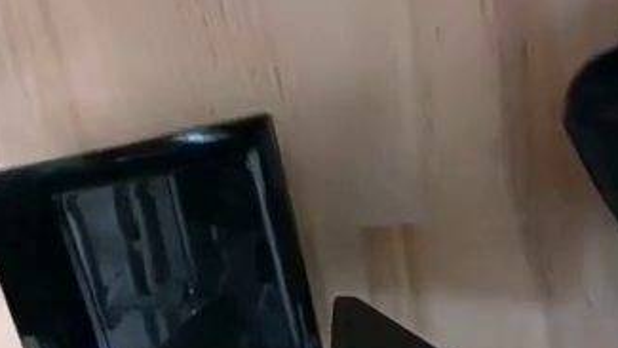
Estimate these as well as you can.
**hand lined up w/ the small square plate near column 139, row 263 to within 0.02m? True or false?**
False.

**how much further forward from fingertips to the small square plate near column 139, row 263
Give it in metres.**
I'd say 0.021m.

